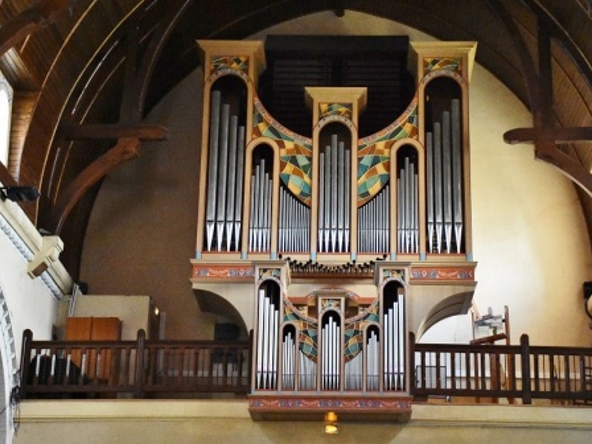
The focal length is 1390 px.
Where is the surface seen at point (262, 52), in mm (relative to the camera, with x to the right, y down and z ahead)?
(-552, -2780, 22748)

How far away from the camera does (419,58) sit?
2257 centimetres

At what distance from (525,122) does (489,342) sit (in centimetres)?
474

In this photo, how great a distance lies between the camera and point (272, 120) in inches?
875

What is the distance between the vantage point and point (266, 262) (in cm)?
1960

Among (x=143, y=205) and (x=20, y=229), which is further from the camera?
(x=143, y=205)

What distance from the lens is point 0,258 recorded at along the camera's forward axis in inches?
740

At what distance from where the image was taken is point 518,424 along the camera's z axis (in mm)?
19311

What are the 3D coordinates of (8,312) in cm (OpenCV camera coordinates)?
(-394, 124, 1916)

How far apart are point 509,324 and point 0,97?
900cm

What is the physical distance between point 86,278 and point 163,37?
4.69 metres

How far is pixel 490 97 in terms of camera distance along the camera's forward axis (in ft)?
81.3

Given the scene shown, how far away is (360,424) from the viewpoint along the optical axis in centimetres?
1949

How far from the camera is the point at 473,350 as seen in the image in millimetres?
19888

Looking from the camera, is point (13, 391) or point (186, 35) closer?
point (13, 391)

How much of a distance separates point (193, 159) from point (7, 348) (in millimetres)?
6402

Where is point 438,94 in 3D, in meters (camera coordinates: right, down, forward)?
(2.33, -2.09, 22.74)

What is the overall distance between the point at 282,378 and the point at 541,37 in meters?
6.77

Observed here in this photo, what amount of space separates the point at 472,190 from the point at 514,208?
796 millimetres

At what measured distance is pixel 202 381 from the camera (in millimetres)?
19646

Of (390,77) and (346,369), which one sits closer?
(346,369)
